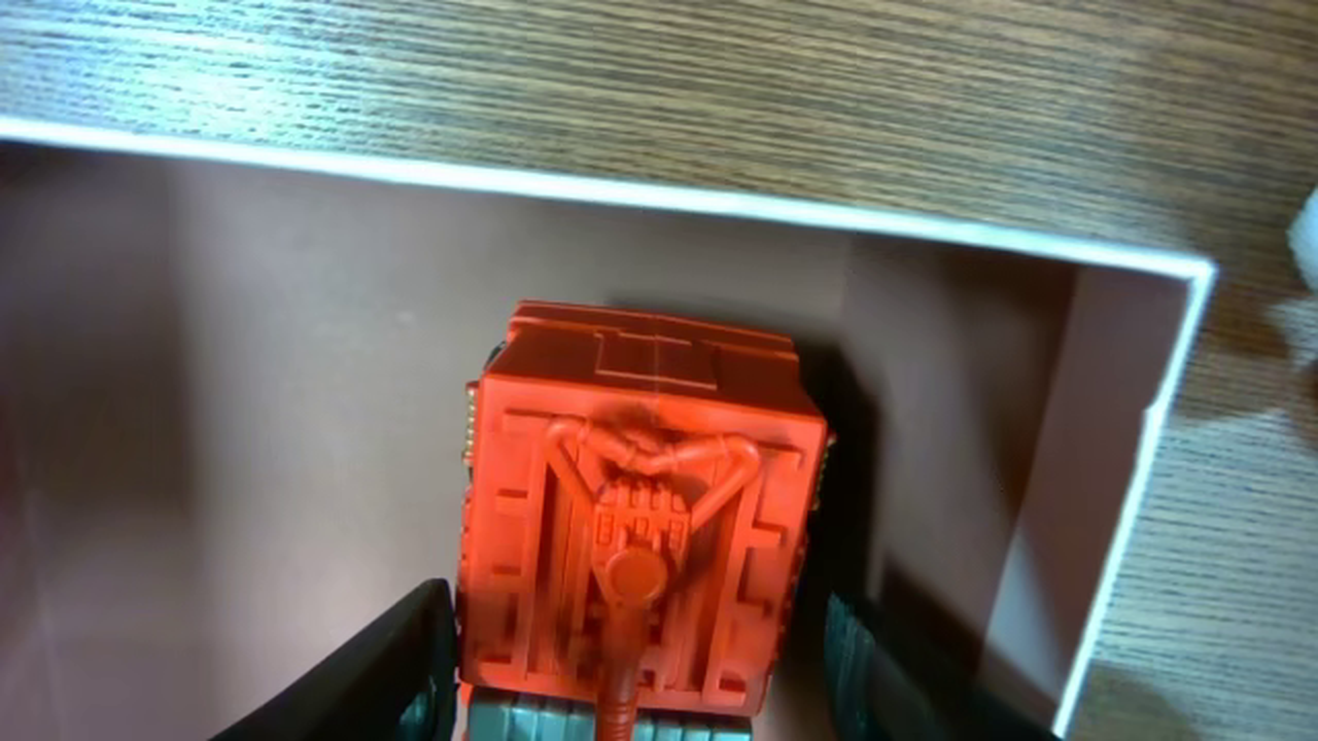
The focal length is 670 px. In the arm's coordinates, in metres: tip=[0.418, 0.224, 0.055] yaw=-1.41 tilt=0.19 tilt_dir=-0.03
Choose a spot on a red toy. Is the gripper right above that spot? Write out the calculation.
Red toy: at (639, 495)
Spot straight below the gripper: (651, 613)
Gap right in the picture ≈ -0.002 m
Gap up in the picture ≈ 0.022 m
Picture right, in the arm's axes = (cos(yaw), sin(yaw)) = (cos(-1.41), sin(-1.41)) = (0.160, -0.987)
Picture up, in the arm's axes = (-sin(yaw), cos(yaw)) = (0.987, 0.160)
Move = gap right × picture right + gap up × picture up = -0.002 × (0.160, -0.987) + 0.022 × (0.987, 0.160) = (0.021, 0.005) m
Target = tip + move = (0.418, 0.224) + (0.021, 0.005) = (0.439, 0.229) m
Distance to move = √(0.021² + 0.005²) = 0.022 m
Lined up (within 0.02 m)? 0.022 ≥ 0.02, so no
